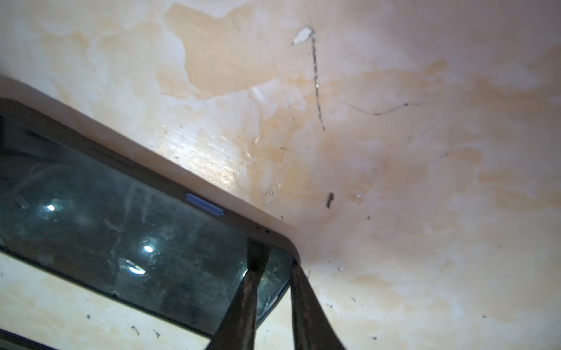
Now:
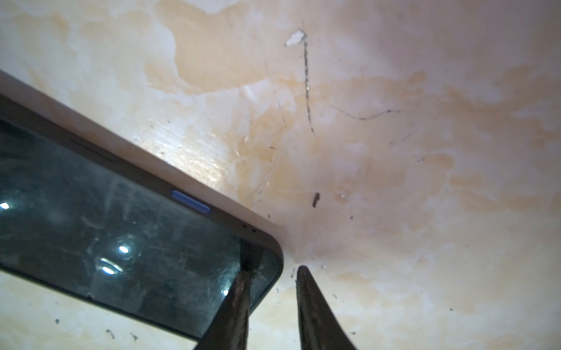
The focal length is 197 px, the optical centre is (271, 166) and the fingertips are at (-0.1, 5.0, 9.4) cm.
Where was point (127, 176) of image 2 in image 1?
[144, 181]
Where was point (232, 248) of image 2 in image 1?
[245, 250]
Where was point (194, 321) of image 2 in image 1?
[211, 320]
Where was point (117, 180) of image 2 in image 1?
[135, 185]
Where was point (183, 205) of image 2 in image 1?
[196, 208]
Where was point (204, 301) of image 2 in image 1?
[220, 301]
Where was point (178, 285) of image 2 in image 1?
[195, 285]
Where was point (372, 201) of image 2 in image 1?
[390, 200]
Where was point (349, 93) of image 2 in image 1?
[361, 88]
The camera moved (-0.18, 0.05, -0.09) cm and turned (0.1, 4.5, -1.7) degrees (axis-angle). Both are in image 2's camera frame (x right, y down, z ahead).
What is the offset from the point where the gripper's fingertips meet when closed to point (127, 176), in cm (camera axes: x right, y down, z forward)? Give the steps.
Match in image 1: (144, 181)
Lens distortion: small
Corrected for the turn = (144, 181) rotated by (-0.1, -4.5, 1.7) degrees = (120, 178)
Parallax in x = 120 - 127 = -7 px, too small to triangulate
Depth ~ 8.0 cm
Right of the camera = (x - centre x) * depth / focal length = (127 - 271) * 8.0 / 197 = -5.8 cm
Down from the camera = (y - centre y) * depth / focal length = (176 - 166) * 8.0 / 197 = 0.4 cm
Offset = (right, down, depth) - fingertips = (-5.8, 0.4, 8.0) - (-0.1, 5.0, 9.4) = (-5.7, -4.6, -1.4) cm
Between the fingers? no
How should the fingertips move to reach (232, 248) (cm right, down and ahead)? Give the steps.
Match in image 1: (245, 250)
Lens distortion: small
Corrected for the turn = (245, 250) rotated by (-0.1, -4.5, 1.7) degrees = (226, 251)
Parallax in x = 226 - 232 = -6 px, too small to triangulate
Depth ~ 9.0 cm
Right of the camera ~ -1.8 cm
Down from the camera ~ 3.6 cm
Offset = (right, down, depth) - fingertips = (-1.8, 3.6, 9.0) - (-0.1, 5.0, 9.4) = (-1.7, -1.4, -0.4) cm
Between the fingers? maybe
